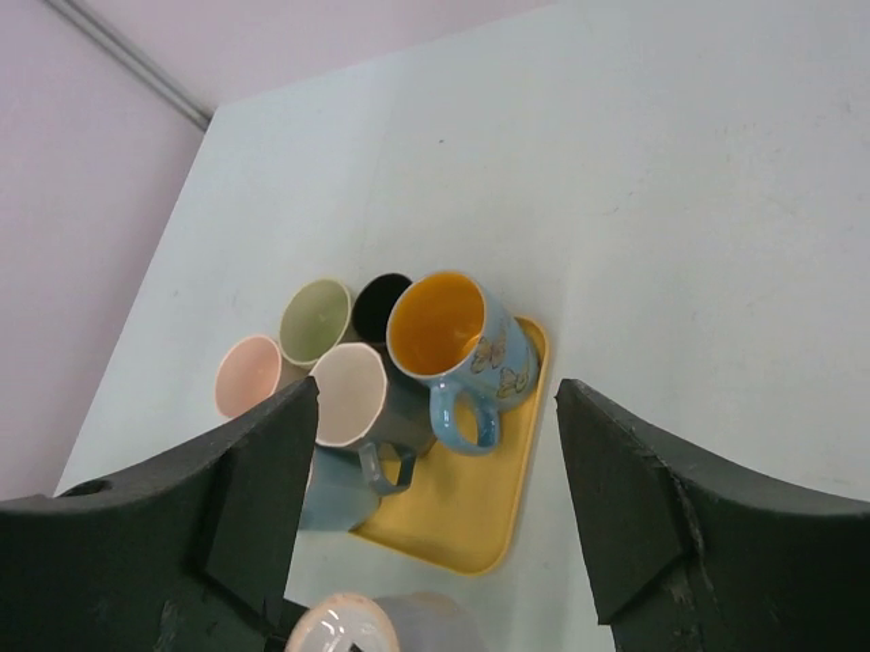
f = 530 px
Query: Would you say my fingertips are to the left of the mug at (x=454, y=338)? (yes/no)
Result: Yes.
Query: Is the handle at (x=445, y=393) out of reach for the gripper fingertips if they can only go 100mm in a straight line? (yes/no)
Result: Yes.
